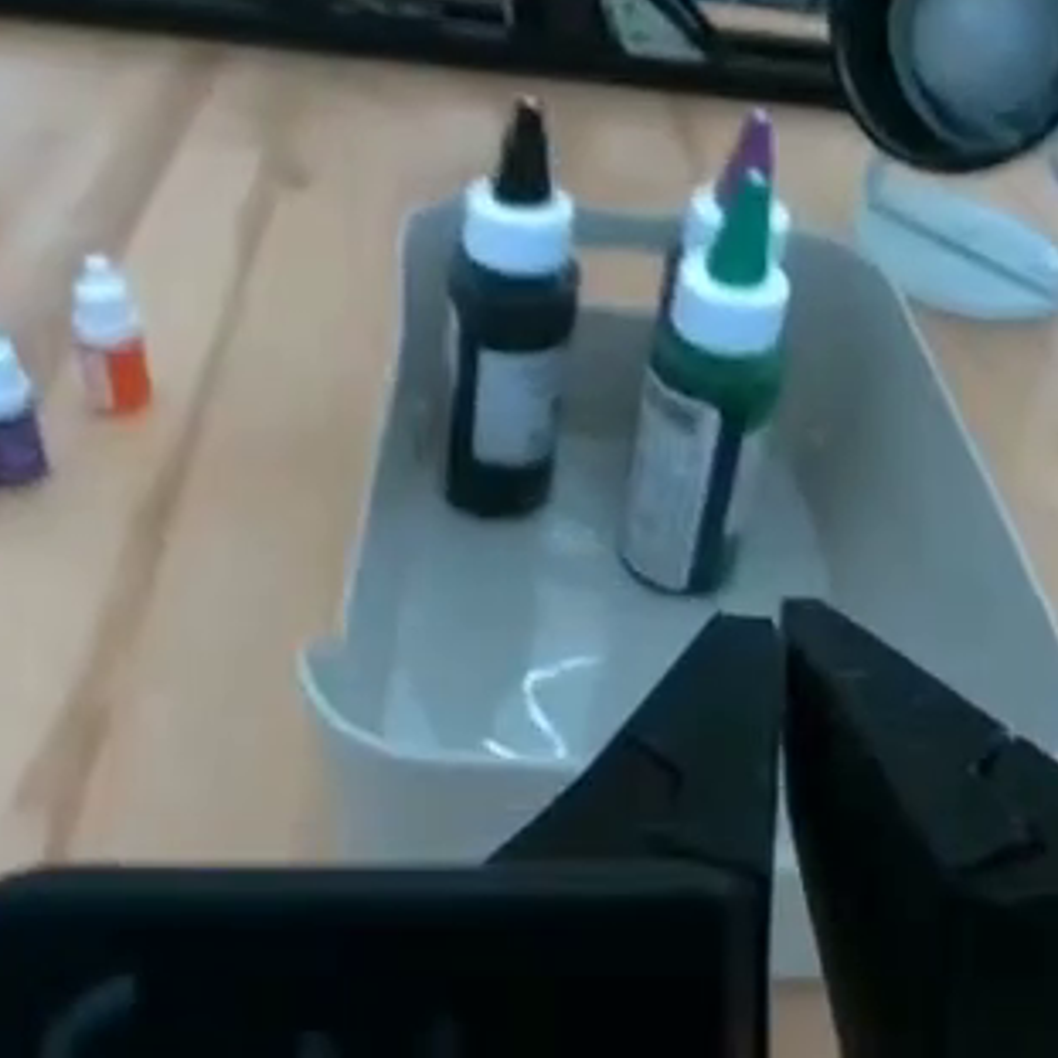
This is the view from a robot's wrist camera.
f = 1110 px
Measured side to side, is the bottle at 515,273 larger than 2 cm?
Yes.
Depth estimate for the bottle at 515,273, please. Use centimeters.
27.7
